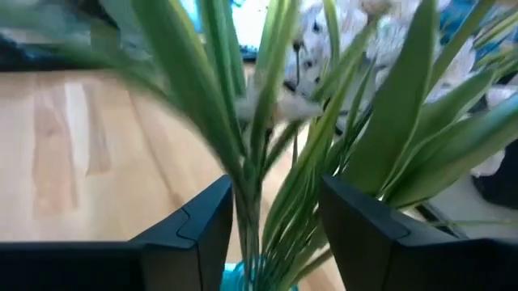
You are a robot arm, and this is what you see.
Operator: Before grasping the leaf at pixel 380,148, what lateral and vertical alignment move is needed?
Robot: 3.8 cm to the right, 1.8 cm up
